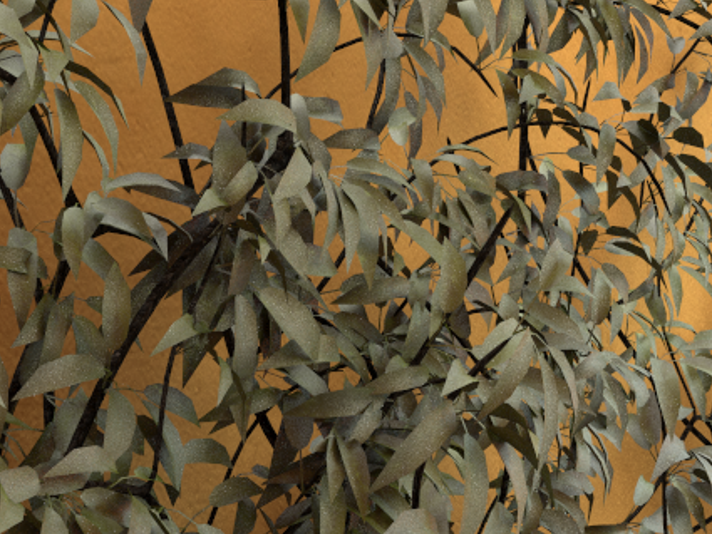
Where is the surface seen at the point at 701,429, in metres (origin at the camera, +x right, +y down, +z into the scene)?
(0.53, 0.25, 2.23)

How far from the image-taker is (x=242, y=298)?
3.90ft

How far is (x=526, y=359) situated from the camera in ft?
3.34

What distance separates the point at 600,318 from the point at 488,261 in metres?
0.13

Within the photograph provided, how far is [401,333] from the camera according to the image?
1359mm

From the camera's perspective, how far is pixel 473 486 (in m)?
1.01

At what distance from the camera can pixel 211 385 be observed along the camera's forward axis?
5.09 ft

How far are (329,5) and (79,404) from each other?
1.23ft

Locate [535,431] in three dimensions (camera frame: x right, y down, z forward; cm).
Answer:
(16, 15, 132)

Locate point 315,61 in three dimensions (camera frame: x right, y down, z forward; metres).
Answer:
(-0.03, -0.16, 1.21)

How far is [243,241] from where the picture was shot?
1189 mm

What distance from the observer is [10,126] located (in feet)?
3.54

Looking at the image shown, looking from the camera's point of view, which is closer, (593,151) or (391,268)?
(391,268)

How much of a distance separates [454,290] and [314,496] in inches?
8.3

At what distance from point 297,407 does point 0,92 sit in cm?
34

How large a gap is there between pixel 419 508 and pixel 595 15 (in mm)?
709

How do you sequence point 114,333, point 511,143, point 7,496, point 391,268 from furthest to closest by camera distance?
point 511,143
point 391,268
point 114,333
point 7,496

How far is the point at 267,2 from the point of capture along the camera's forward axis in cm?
166

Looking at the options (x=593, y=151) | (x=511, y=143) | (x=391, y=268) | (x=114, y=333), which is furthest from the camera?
(x=511, y=143)

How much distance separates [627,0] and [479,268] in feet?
1.49

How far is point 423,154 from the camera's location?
1.82 m

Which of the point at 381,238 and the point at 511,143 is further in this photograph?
the point at 511,143
